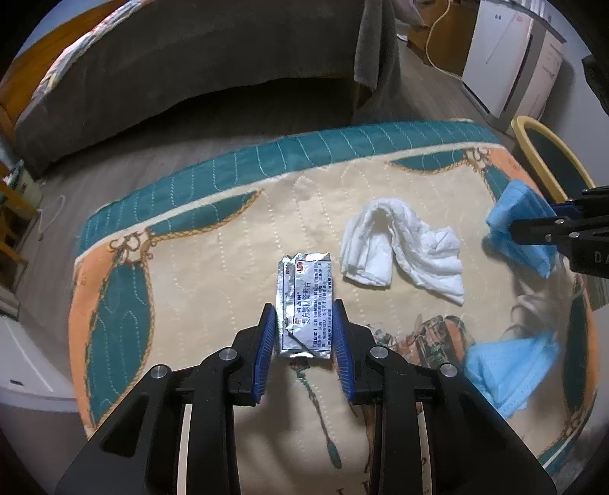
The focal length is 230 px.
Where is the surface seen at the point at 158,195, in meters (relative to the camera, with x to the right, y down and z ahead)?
(-0.123, -0.048, 0.166)

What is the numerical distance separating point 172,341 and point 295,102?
2.361 feet

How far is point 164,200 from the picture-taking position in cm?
16.4

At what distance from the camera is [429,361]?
0.115m

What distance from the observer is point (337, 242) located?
14.8cm

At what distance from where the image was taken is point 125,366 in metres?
0.115

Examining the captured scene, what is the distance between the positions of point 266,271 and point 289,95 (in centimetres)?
72.1

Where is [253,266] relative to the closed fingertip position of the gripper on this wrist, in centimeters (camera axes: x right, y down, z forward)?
(-3.2, -2.5, 1.4)

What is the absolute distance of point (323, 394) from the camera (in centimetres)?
11.3

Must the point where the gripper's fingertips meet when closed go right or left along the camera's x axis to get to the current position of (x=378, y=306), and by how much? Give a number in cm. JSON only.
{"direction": "right", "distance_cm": 4.4}

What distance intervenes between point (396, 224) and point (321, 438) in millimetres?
134

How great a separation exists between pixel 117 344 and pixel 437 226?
0.252 metres

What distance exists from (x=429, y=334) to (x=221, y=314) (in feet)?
0.421

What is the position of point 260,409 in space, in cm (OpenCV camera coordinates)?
(-2.5, 8.9, 10.9)

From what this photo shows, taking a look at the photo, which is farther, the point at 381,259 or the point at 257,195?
the point at 257,195

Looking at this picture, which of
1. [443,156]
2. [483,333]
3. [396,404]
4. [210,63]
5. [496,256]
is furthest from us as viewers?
[210,63]

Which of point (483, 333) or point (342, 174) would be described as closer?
point (483, 333)

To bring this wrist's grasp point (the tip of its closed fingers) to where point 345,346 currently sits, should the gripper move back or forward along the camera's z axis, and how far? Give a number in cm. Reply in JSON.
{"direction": "back", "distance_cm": 5.1}

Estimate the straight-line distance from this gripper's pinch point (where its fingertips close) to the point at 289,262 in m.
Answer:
0.030

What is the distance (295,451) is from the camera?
0.317 feet

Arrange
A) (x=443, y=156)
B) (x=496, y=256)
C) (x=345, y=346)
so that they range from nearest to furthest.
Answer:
1. (x=345, y=346)
2. (x=496, y=256)
3. (x=443, y=156)

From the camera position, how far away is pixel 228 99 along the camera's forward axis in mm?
657

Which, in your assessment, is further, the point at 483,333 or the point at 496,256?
the point at 496,256

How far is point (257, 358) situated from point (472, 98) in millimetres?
1232

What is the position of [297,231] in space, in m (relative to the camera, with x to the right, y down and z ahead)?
(-0.004, -0.013, 0.153)

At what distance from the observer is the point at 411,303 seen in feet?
0.430

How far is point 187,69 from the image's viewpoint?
0.413 metres
